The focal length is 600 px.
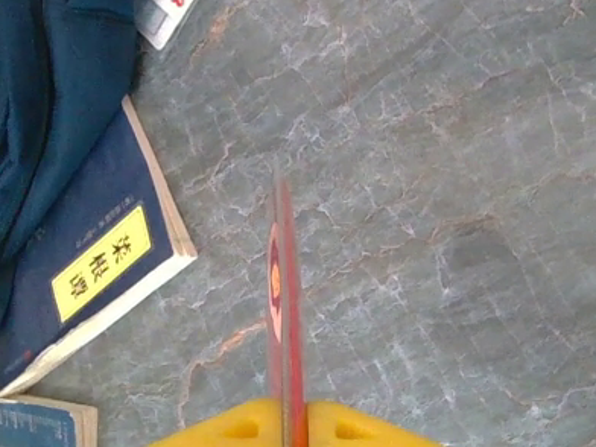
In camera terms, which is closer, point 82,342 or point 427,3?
point 427,3

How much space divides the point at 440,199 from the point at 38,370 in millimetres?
283

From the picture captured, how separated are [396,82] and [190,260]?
15.0 cm

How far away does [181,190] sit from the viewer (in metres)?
0.35

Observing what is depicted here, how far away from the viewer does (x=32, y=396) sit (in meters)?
0.40

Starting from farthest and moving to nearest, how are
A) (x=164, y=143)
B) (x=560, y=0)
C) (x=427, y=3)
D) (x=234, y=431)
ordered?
(x=164, y=143)
(x=427, y=3)
(x=560, y=0)
(x=234, y=431)

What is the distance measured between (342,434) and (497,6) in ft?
0.76

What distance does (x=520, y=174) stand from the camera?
9.88 inches

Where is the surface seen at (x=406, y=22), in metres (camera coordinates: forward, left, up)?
(0.282, -0.052, 0.097)

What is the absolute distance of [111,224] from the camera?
0.36m

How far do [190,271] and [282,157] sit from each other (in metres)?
0.09

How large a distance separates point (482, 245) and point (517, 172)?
0.113 feet

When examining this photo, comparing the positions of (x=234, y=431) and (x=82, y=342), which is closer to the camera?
(x=234, y=431)

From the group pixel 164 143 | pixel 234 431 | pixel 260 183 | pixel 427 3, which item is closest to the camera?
pixel 234 431

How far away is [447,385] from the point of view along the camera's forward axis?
0.26 metres

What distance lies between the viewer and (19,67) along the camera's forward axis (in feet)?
1.08

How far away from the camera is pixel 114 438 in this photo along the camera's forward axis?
36.5 cm

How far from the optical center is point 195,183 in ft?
1.13

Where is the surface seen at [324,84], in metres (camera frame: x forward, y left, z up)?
(0.303, -0.014, 0.072)

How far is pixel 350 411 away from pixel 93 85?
0.31 m

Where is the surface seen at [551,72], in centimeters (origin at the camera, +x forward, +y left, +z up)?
(24.7, -10.7, 6.4)

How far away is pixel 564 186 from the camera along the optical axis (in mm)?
242

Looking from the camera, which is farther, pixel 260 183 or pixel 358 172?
pixel 260 183
